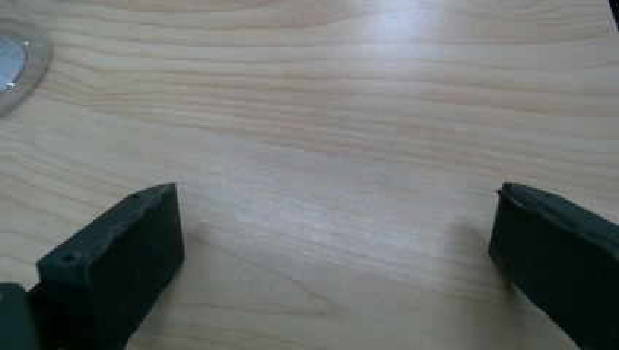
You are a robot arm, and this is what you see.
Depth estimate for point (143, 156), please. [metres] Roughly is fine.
0.11

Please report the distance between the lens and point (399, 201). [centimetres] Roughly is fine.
10

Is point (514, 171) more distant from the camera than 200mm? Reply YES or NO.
NO

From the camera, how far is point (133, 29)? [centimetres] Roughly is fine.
14

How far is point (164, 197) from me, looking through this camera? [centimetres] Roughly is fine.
7

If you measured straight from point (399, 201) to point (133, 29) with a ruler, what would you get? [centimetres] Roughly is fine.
14

